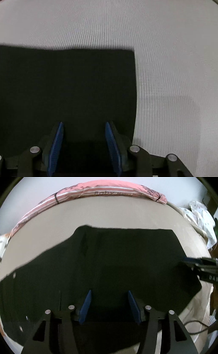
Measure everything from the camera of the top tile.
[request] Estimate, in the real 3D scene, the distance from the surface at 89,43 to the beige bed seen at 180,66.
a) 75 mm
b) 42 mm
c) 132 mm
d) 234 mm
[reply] c
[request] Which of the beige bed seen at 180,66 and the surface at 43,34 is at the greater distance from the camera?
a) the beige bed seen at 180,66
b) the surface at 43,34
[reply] b
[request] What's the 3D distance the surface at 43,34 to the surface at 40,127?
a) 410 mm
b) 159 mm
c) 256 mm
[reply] b
